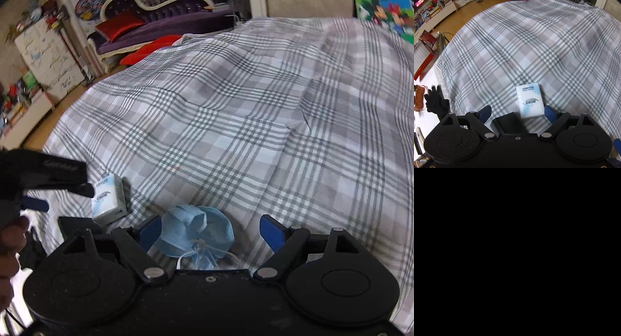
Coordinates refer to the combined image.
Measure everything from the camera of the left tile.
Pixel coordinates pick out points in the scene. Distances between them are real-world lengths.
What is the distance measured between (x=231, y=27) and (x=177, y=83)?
0.95m

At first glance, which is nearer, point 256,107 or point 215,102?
point 256,107

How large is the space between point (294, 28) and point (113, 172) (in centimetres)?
60.6

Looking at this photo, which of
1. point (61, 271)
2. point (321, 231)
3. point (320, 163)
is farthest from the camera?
point (320, 163)

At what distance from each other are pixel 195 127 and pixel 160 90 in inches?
4.60

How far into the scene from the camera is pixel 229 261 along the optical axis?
18.5cm

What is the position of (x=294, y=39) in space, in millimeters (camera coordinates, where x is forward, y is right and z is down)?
(345, 193, -307)

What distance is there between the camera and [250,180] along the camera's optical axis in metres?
0.23

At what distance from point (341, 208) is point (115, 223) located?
29.6 centimetres

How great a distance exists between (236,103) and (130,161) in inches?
8.22

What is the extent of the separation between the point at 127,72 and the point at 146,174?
1.311 feet

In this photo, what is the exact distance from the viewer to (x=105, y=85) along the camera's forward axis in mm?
469

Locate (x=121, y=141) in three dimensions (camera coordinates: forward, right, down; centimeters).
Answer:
(31.7, -16.2, -5.3)

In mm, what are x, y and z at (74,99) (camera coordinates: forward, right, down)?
(1655, -1545, -809)

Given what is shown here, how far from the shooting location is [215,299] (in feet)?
0.15

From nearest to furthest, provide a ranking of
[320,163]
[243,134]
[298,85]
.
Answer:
1. [320,163]
2. [243,134]
3. [298,85]

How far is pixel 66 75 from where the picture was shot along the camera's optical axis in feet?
5.45

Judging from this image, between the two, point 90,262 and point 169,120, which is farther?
point 169,120

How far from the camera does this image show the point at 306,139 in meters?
0.24

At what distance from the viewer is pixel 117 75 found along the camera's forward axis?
19.53 inches

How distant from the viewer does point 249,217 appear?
0.21 metres

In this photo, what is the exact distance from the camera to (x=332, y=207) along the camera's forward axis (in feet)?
0.60

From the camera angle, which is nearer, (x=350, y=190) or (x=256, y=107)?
(x=350, y=190)
